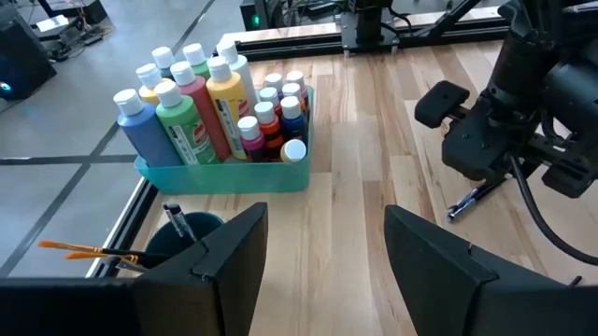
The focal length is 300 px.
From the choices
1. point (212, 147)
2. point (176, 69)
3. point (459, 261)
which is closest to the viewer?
point (459, 261)

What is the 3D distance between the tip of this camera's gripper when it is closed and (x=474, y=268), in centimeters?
5.3

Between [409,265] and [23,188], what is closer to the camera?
[409,265]

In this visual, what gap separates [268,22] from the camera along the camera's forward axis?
5.858 ft

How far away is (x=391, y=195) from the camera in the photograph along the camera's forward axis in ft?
1.36

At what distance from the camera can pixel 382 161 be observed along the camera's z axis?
462 millimetres

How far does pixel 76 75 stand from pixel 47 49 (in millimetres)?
631

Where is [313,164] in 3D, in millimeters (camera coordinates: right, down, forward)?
(20, -9, 476)

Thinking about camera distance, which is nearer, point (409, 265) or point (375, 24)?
point (409, 265)

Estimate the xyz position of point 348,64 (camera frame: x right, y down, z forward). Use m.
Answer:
(0.105, -0.235, 0.672)

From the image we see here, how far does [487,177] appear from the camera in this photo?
285 mm

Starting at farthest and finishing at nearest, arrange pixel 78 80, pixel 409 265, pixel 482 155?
pixel 78 80
pixel 482 155
pixel 409 265

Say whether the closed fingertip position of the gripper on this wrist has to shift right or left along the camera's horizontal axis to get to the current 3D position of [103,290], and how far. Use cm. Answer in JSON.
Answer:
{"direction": "left", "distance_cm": 3.3}

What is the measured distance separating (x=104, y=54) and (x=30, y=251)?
2315 mm

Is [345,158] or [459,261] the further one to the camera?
[345,158]

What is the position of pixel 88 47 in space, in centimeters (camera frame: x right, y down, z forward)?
(-228.7, -132.8, 321.7)

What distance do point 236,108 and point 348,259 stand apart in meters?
0.25

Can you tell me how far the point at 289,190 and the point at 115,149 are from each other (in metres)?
1.91

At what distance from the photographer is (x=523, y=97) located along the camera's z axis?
0.27 m

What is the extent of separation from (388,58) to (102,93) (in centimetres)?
259.9

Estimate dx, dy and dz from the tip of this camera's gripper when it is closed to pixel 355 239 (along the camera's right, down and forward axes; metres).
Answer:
(0.058, 0.067, 0.268)

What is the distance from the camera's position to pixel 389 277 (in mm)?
339

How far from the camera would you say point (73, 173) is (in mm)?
1830

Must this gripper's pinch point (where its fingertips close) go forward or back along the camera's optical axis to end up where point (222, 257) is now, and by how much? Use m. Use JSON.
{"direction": "back", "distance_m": 0.042}

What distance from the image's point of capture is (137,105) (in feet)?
1.23

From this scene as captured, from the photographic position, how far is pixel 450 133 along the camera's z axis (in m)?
0.30

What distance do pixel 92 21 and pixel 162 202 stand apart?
4.02 meters
